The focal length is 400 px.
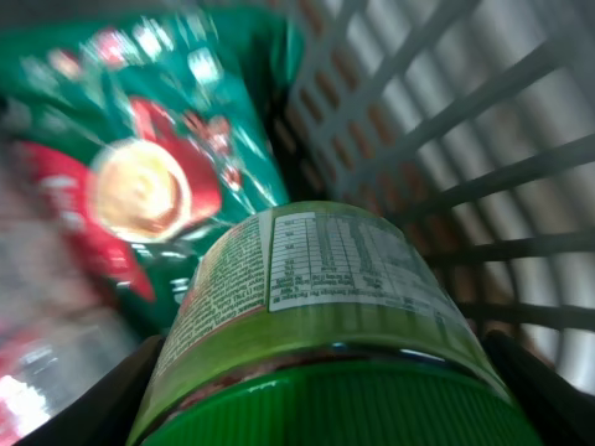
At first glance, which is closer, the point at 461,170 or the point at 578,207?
the point at 578,207

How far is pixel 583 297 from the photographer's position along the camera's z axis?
0.526 ft

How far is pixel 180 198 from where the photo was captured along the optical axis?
8.30 inches

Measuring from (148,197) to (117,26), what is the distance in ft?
0.285

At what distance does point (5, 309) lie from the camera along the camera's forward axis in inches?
6.87

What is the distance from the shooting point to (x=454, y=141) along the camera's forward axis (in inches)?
7.71

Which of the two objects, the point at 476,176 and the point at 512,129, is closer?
the point at 512,129

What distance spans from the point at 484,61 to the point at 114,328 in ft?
0.687

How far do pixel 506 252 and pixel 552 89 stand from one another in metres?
0.078

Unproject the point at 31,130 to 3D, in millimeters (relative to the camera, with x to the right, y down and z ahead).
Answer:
(-139, -49, 222)

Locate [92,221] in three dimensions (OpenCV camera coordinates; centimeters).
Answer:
(-10.3, -0.1, 21.2)

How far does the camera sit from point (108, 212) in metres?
0.212

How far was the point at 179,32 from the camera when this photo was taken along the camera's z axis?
0.688ft

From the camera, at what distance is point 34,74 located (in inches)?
8.52

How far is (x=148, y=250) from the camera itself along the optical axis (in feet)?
0.689

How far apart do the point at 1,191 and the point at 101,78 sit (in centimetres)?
7.2

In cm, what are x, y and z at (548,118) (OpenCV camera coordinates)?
(10.1, -4.2, 15.2)

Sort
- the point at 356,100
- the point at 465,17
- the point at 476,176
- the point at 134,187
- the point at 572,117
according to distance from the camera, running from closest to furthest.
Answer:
1. the point at 572,117
2. the point at 465,17
3. the point at 476,176
4. the point at 134,187
5. the point at 356,100

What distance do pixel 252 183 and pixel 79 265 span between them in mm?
94

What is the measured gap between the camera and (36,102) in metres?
0.220

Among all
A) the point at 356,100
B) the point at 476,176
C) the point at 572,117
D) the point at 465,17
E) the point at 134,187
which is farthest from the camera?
the point at 356,100

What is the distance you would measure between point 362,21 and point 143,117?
12.5cm

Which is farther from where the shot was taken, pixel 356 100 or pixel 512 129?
pixel 356 100
